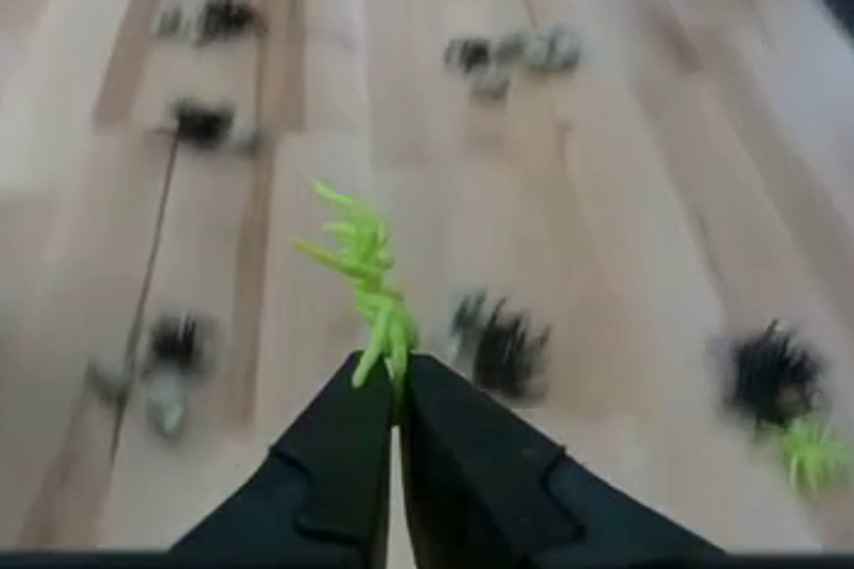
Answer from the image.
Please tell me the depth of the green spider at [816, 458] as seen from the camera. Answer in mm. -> approximately 257 millimeters
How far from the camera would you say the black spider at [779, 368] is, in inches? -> approximately 11.1 inches
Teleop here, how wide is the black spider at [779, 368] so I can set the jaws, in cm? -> approximately 3.3 centimeters
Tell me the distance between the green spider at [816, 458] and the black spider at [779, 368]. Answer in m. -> approximately 0.036 meters
